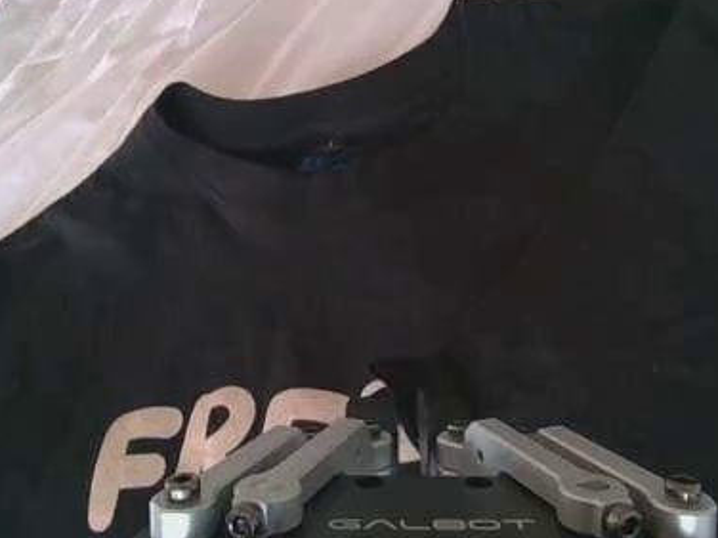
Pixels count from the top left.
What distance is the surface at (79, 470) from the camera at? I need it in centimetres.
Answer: 29.9 centimetres from the camera.
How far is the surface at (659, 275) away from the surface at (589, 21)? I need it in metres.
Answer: It's about 0.137 metres.
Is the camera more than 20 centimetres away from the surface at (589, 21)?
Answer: yes
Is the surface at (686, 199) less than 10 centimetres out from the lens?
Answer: no
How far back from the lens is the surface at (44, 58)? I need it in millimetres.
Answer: Maybe 776 millimetres.
